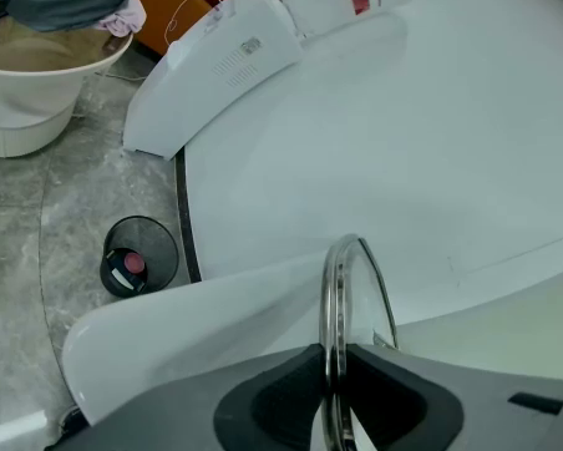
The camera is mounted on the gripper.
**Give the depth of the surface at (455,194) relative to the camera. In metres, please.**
Approximately 0.356 metres.

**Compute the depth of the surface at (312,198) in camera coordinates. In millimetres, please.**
That's 574 millimetres.

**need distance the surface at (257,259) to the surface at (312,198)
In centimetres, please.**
About 28.2 centimetres.

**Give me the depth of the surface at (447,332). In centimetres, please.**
Approximately 41.9 centimetres.

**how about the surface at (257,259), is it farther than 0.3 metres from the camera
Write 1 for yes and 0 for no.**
1

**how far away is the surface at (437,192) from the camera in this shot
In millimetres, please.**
Approximately 382 millimetres.

